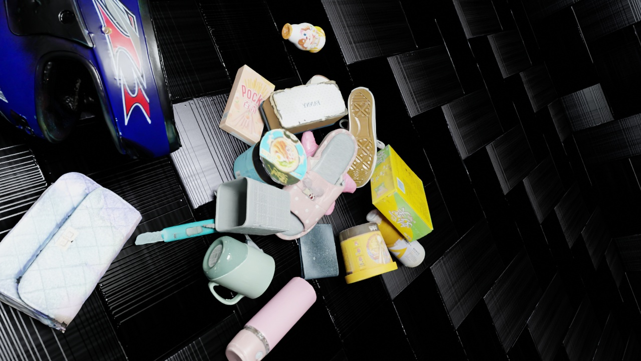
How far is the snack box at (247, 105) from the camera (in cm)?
96.3
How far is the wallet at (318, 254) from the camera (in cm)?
100.3
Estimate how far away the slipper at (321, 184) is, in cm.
95.2
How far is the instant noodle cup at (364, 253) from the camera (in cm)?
103.7
